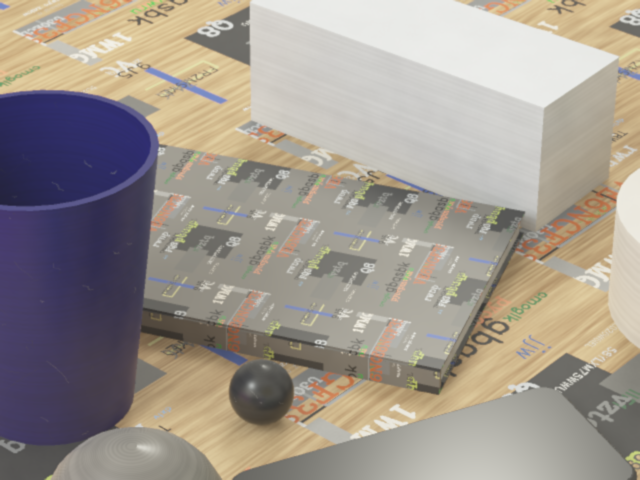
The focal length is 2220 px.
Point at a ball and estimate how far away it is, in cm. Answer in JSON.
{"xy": [261, 392], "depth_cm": 85.6}
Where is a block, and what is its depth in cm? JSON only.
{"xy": [439, 97], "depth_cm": 99.9}
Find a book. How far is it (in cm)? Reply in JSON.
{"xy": [320, 268], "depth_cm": 94.7}
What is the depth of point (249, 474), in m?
0.833
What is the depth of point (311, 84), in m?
1.046
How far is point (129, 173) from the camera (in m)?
0.860
